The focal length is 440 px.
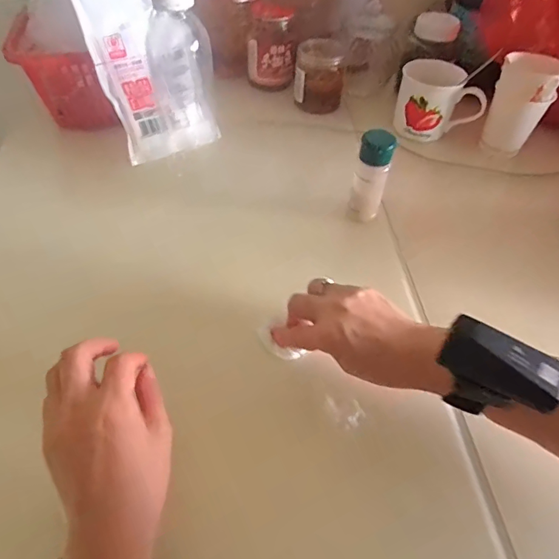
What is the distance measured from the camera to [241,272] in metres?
0.566

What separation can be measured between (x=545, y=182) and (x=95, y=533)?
23.50 inches

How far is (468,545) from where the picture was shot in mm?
311

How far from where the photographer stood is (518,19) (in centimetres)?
52.9

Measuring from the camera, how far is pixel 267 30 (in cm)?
64.7

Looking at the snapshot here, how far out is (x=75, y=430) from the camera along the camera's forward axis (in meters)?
0.254

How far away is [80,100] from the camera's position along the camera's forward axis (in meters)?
0.572

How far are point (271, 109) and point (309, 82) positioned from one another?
0.068 metres

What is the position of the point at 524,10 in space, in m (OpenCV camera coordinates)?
(0.291, -0.320, 0.520)

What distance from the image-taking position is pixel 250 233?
22.11 inches

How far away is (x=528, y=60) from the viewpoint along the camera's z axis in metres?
0.543

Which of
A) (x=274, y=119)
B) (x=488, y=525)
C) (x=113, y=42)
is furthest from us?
(x=274, y=119)

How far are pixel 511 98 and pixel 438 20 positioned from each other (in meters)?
0.186

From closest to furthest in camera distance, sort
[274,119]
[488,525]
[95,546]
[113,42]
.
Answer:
[95,546], [488,525], [113,42], [274,119]

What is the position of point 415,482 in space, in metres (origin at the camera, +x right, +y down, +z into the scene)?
(0.102, 0.153, 0.335)

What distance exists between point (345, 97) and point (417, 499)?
2.003ft

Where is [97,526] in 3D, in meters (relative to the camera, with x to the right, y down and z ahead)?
(-0.101, 0.136, 0.242)

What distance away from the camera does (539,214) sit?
531mm

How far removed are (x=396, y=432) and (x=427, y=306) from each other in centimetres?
27.3

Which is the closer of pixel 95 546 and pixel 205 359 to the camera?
pixel 95 546

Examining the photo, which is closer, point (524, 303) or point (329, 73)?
point (524, 303)

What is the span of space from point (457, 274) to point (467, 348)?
0.331 meters
